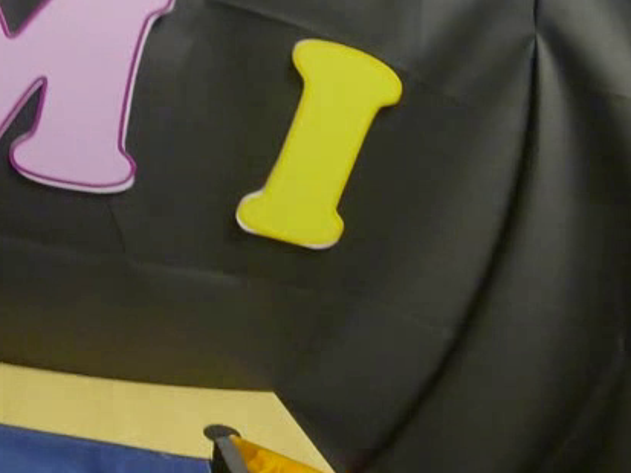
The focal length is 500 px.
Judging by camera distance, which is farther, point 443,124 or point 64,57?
point 443,124

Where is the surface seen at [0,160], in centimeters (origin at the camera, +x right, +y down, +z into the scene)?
(-32.4, -9.4, 42.9)

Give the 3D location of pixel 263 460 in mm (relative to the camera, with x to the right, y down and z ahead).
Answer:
(-8, 70, 125)

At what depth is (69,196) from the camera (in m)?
0.483

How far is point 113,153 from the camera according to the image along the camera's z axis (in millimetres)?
488

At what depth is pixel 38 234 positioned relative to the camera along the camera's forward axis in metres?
0.483

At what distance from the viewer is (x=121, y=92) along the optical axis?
0.470 meters

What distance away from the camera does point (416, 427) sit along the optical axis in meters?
0.831

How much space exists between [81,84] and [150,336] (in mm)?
379

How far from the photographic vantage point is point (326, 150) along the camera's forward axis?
61.6cm

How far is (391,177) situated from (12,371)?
60.3 centimetres

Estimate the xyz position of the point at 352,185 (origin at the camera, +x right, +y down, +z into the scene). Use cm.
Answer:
(5.2, -7.5, 65.7)

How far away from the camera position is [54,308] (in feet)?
1.745

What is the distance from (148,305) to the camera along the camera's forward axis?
0.590 meters

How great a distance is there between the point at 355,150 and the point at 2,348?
1.806 feet

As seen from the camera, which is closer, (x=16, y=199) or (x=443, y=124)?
(x=16, y=199)

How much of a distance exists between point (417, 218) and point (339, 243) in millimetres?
137

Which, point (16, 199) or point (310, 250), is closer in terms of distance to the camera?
point (16, 199)

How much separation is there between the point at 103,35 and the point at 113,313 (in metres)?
0.384

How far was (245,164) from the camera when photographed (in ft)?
1.883

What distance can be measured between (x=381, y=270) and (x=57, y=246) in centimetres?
46.2
